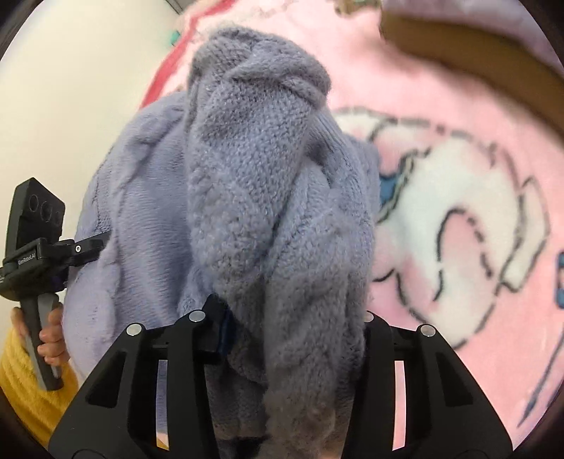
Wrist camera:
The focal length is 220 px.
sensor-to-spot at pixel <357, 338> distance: 6.3 cm
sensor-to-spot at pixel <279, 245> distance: 7.2 cm
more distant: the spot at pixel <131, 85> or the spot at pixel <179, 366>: The spot at pixel <131, 85>
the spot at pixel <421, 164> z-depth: 12.9 cm
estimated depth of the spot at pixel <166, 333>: 6.7 cm
